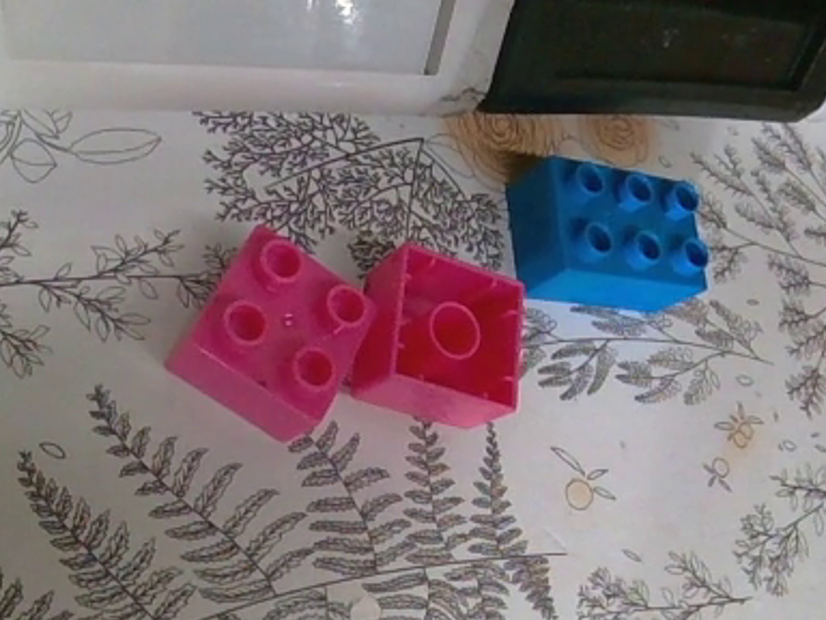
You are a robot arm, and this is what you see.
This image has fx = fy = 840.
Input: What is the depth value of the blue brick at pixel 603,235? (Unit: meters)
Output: The camera is 0.208m from the blue brick at pixel 603,235.
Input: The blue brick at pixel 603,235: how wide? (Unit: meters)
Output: Around 0.035m, I'd say.
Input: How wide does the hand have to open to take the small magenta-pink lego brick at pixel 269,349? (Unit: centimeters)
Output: It's about 3.0cm across.
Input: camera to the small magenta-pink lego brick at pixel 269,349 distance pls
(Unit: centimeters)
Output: I'd estimate 16.7cm.
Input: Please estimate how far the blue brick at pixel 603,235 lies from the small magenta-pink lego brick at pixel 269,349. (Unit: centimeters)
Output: They're about 9.6cm apart.
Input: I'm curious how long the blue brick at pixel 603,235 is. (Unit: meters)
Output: It's 0.052m long.
